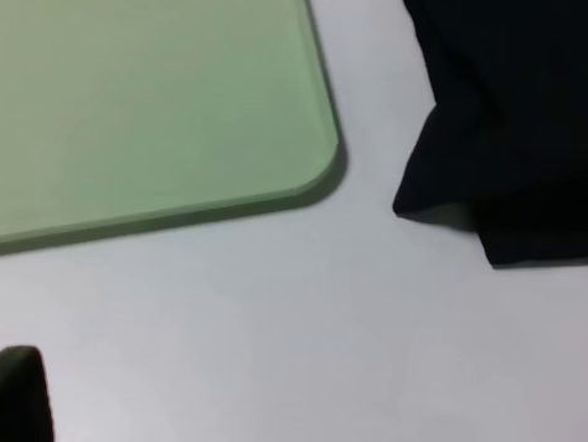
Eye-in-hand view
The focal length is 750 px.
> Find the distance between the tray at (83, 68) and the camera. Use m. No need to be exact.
0.45
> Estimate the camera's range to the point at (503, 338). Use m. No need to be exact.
0.37
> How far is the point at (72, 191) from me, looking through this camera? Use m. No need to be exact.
0.41
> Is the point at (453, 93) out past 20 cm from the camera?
yes
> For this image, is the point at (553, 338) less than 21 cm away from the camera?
no
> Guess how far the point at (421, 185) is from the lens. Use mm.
385
